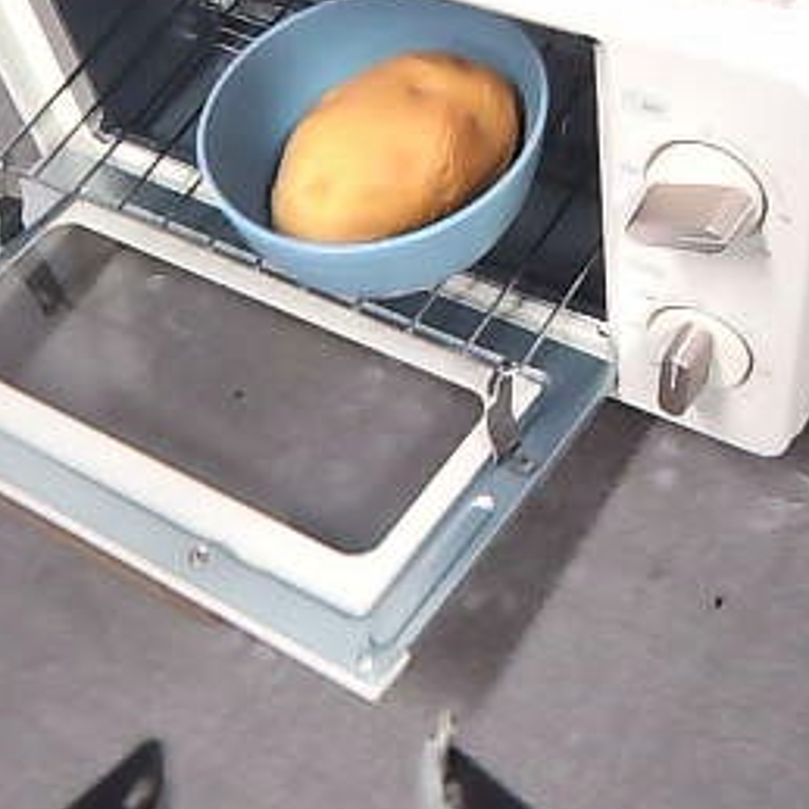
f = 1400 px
**Question:** Give me the longest visible dimension of the tan potato. No need to be exact.
**Answer:** 9cm

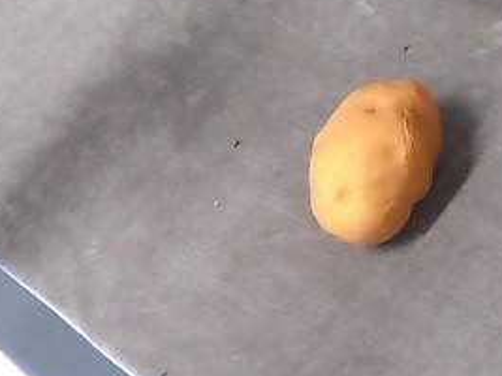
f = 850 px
**Question:** Give me the longest visible dimension of the potato. No need to be exact.
**Answer:** 9cm

